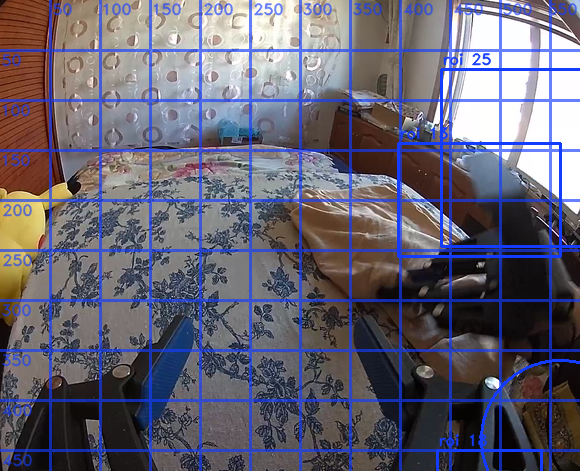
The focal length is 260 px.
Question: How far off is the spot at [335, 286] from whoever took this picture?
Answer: 9.8 in

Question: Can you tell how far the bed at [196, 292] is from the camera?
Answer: 8.3 in

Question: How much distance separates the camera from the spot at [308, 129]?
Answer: 86.5 in

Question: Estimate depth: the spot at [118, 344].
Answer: 5.9 in

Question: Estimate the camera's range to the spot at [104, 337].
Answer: 6.0 in

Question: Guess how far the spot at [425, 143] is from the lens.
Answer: 63.9 in

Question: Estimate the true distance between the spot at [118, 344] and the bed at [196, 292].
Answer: 3.3 in

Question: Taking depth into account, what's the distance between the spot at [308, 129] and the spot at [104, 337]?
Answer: 91.1 in

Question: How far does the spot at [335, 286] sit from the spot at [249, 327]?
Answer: 3.9 in

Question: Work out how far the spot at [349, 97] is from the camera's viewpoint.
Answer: 77.0 in

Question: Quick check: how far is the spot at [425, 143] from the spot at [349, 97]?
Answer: 30.1 in

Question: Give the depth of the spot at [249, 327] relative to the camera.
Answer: 7.6 in

